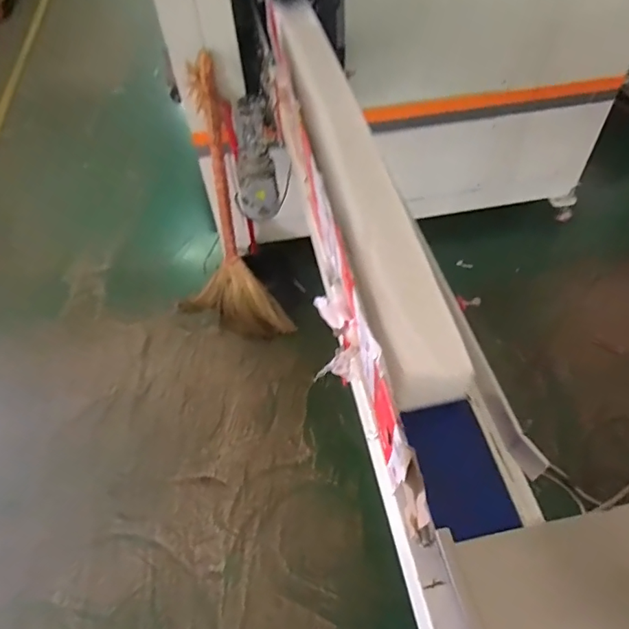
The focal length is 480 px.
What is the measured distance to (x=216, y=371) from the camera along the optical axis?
65.68 inches

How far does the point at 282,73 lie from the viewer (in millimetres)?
1123

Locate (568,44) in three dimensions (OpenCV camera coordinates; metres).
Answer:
(0.848, -0.893, 1.624)

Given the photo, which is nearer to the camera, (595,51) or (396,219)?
(396,219)

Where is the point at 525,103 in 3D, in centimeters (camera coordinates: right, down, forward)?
(74.9, -74.3, 171.9)

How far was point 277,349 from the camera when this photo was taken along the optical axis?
1701mm

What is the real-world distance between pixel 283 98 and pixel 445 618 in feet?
3.518

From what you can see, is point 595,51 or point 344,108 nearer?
point 344,108

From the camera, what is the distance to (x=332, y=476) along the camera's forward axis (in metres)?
1.394

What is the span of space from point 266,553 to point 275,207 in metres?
0.997

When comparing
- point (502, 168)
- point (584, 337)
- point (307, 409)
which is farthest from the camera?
point (502, 168)

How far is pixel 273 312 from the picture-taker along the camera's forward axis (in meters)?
1.746

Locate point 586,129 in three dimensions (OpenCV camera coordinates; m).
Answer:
(1.015, -0.686, 1.793)

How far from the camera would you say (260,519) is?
1350 mm

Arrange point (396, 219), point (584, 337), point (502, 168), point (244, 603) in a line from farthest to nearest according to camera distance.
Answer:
1. point (502, 168)
2. point (584, 337)
3. point (244, 603)
4. point (396, 219)

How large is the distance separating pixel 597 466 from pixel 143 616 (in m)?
1.370

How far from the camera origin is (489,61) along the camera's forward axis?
1.685 metres

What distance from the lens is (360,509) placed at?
1.331 m

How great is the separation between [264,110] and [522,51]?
972mm

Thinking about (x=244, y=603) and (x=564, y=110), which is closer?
(x=244, y=603)

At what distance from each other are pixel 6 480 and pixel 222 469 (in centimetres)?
71.6

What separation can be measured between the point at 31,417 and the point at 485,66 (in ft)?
6.414

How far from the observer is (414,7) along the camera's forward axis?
5.073 feet
